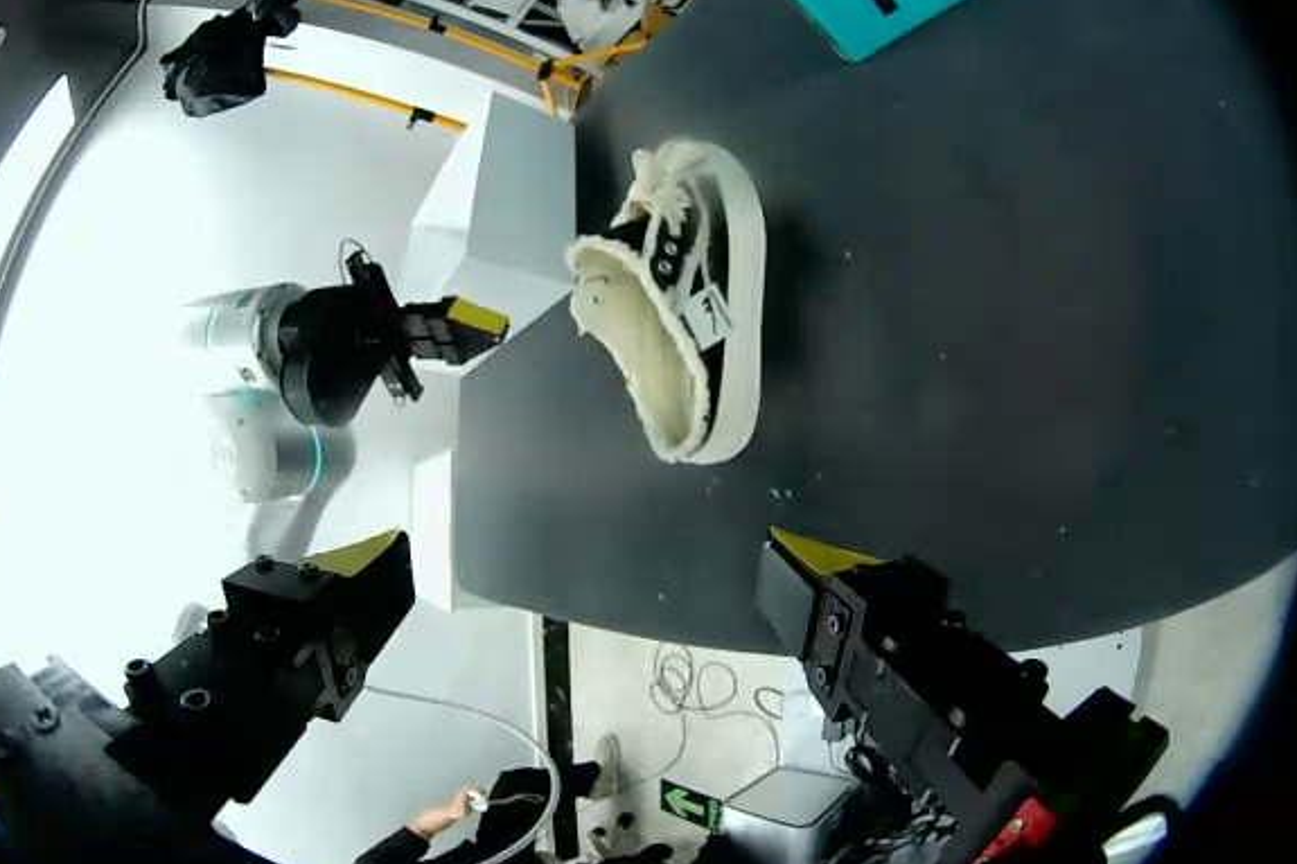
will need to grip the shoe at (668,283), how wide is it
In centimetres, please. Roughly 13.9 centimetres.
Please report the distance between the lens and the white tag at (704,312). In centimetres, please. It's roughly 30.2 centimetres from the lens.
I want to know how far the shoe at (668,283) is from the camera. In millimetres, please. I'd estimate 295 millimetres.
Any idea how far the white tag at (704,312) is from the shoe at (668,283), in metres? Close to 0.031 metres.
